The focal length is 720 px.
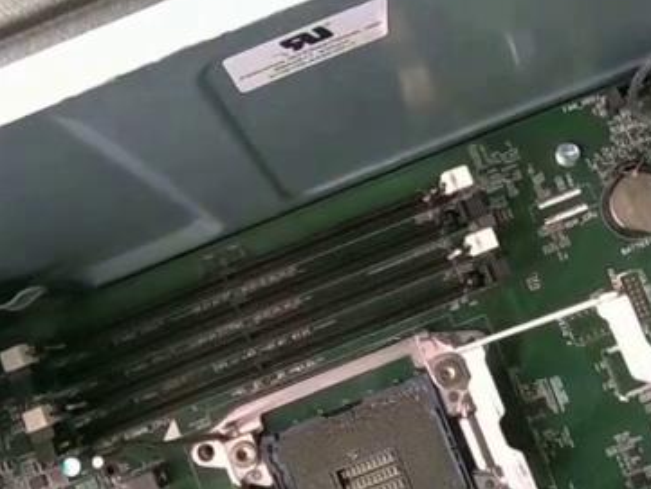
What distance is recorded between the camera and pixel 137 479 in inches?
8.87

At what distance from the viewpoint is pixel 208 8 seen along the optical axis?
91 mm

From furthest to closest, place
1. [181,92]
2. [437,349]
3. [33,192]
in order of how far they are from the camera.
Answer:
[437,349], [33,192], [181,92]

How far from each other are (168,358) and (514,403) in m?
0.114

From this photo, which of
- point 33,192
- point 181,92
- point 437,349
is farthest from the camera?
point 437,349

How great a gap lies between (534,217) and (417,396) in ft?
0.229

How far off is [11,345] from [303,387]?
99 mm

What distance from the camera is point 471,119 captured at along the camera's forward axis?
0.224m

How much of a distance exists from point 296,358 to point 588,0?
0.441 feet

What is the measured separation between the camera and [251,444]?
224mm

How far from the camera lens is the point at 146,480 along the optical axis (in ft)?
0.738

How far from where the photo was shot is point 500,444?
213 millimetres

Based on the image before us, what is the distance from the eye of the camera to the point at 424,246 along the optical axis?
0.230m

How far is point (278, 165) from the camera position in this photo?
190 millimetres

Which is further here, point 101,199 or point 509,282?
point 509,282

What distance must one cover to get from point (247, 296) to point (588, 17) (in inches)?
5.14

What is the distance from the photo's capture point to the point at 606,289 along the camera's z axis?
0.227 meters

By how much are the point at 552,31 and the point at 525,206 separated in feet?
0.243

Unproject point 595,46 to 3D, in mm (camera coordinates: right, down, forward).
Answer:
(74, -54, 194)

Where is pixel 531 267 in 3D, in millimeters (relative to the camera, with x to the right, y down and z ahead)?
(67, 8, 230)

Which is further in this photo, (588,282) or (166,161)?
(588,282)

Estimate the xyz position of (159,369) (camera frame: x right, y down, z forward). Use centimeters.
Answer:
(-5.4, 4.1, 23.5)
